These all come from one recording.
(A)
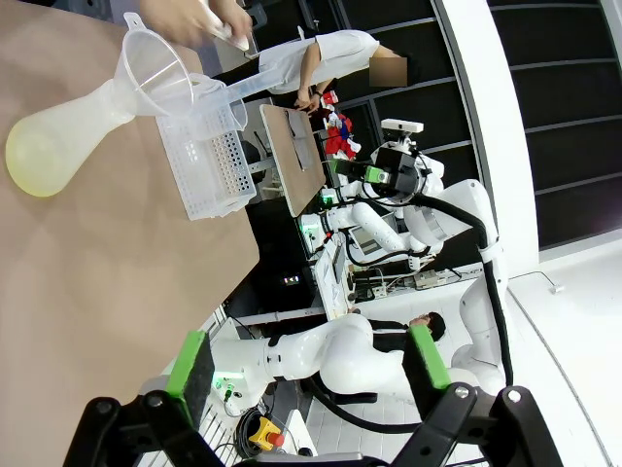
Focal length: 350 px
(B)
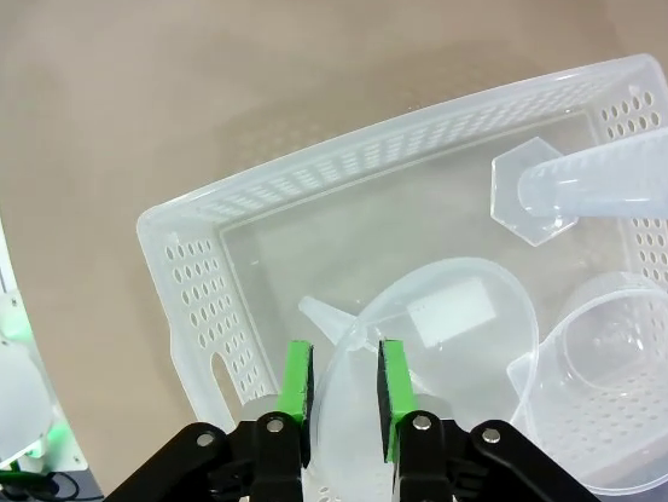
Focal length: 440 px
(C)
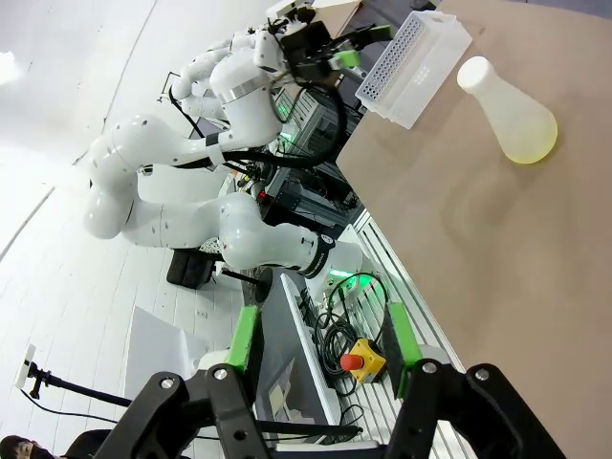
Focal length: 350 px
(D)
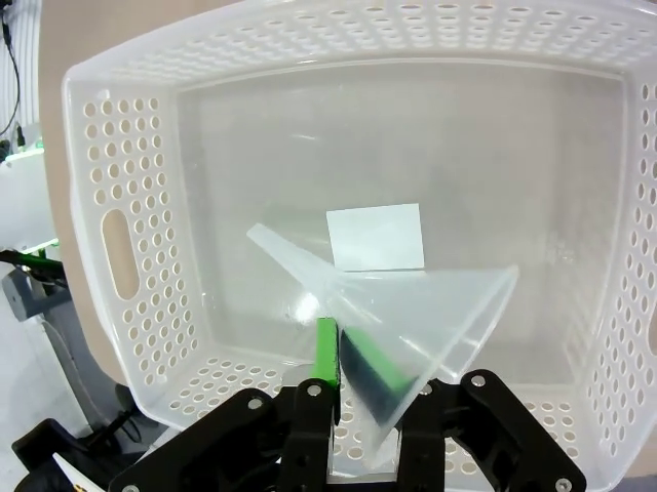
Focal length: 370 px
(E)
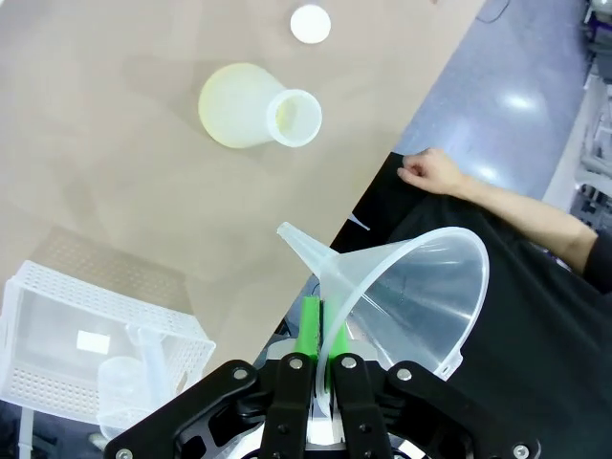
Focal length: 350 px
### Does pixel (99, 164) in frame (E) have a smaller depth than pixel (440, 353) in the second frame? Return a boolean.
false

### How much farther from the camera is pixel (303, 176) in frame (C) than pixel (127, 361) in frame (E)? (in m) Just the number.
1.85

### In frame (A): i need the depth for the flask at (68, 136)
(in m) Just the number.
0.27

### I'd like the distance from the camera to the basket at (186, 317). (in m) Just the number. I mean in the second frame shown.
0.21

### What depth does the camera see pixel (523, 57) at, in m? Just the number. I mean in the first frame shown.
3.46

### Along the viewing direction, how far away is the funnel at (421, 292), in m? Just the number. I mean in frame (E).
0.17

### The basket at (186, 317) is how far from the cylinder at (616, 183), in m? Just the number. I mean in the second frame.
0.20

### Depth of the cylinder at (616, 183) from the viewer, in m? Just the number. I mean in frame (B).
0.14

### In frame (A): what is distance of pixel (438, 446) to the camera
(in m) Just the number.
0.08

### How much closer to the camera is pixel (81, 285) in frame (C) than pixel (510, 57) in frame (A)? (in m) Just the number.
1.44

